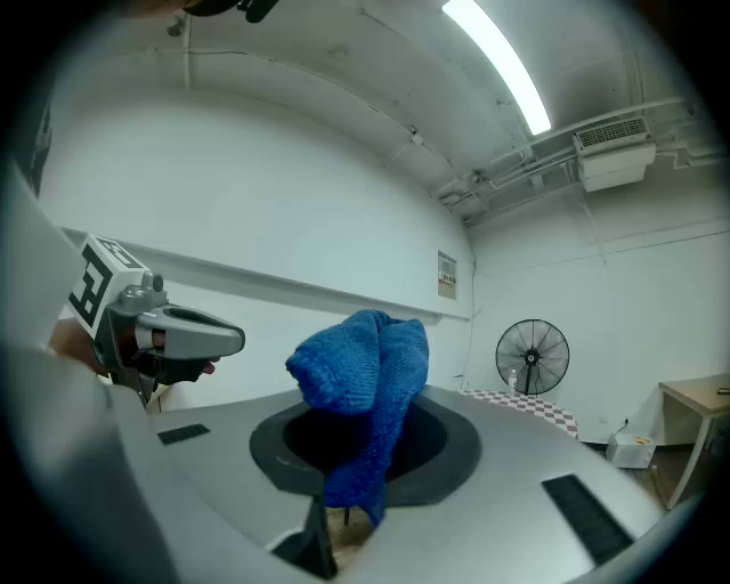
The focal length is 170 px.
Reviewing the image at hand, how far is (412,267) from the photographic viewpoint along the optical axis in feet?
5.375

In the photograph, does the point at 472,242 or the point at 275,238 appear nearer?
the point at 275,238

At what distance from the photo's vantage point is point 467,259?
2317 mm

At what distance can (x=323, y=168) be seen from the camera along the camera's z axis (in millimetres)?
1209

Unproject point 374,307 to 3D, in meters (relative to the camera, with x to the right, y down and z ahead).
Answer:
(0.058, 0.142, 1.543)

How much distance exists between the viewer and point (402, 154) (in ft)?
5.152

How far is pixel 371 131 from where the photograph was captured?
4.353 ft

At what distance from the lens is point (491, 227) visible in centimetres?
219.2

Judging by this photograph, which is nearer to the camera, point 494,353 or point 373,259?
point 373,259

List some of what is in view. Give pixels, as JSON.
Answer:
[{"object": "cloth", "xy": [367, 382]}]

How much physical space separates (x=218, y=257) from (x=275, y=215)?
44.5cm

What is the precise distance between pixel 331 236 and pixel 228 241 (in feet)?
2.231

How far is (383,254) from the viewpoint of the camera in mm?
1456

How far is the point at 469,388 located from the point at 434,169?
9.442ft

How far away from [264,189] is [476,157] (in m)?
2.210

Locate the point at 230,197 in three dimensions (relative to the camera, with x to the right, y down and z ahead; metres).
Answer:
(-0.873, -0.598, 0.839)

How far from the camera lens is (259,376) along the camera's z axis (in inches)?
38.30

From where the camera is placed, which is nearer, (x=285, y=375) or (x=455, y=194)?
(x=285, y=375)
